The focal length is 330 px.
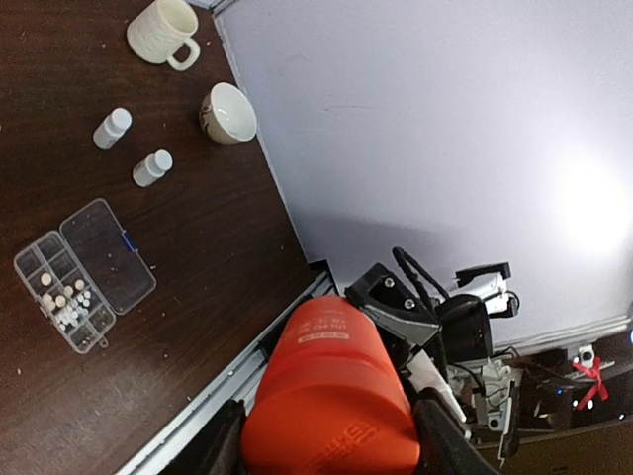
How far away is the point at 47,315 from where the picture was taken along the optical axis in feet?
0.862

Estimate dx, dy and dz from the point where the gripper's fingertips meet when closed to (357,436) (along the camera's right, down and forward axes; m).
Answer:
(0.007, -0.003, -0.015)

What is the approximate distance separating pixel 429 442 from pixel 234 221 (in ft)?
1.779

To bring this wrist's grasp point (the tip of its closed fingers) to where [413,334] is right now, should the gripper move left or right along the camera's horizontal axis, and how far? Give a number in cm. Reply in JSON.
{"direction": "right", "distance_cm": 5.7}

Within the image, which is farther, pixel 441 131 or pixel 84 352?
pixel 441 131

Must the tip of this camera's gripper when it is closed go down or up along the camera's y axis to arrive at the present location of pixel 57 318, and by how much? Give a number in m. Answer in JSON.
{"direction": "down", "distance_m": 0.022}

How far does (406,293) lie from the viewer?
9.01 inches

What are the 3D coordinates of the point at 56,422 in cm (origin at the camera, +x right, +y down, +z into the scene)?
(-28.1, 18.2, 23.6)

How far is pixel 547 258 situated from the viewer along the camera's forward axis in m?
0.606

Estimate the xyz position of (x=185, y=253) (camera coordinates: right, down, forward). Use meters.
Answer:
(-0.206, 0.009, 0.460)

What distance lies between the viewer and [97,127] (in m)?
0.360

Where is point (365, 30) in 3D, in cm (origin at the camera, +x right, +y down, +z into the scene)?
(8.4, -45.8, 59.7)

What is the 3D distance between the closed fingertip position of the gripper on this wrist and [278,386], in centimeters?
2.3

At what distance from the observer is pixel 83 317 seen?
29.8cm

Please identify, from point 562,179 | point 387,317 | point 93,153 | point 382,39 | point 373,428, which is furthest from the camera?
point 382,39

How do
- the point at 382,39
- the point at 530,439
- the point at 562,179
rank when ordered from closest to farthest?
the point at 562,179, the point at 382,39, the point at 530,439

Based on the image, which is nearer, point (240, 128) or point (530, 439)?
point (240, 128)

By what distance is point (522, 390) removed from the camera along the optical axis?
594 millimetres

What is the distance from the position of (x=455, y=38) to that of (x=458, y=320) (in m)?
0.563

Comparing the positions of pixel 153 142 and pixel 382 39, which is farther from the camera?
pixel 382 39

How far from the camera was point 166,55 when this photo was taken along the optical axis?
0.459 meters

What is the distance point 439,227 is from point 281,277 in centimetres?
34.6

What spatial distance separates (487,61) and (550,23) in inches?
6.73

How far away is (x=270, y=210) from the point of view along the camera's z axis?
0.674m

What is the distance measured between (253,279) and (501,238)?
50.7 centimetres

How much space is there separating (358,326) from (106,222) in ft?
1.217

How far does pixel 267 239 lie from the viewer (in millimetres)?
642
